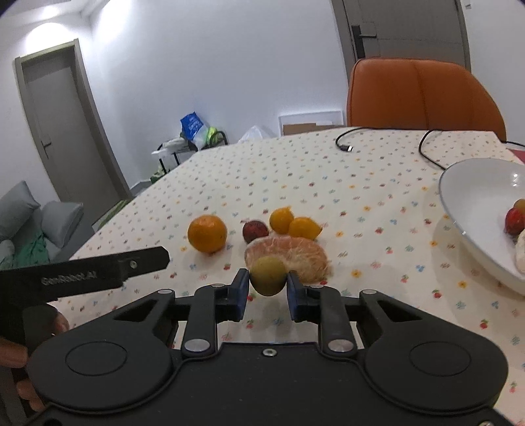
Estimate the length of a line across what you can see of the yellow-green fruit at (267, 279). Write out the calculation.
Actual size ~ 2.3 cm
Opposite edges: (265, 296), (270, 256)
Size in pixels = sqrt((270 - 265)**2 + (296 - 256)**2) = 40 px
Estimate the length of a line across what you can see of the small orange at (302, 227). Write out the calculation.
Actual size ~ 2.9 cm
Opposite edges: (289, 225), (321, 230)
Size in pixels = sqrt((321 - 289)**2 + (230 - 225)**2) = 32 px
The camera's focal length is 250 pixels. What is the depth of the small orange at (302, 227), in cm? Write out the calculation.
Depth = focal length * actual size / size in pixels = 250 * 2.9 / 32 = 22.7 cm
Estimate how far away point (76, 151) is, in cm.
185.9
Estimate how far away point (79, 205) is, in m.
1.185
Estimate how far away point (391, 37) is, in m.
1.063
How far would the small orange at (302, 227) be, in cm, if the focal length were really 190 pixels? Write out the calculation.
Depth = focal length * actual size / size in pixels = 190 * 2.9 / 32 = 17.2 cm
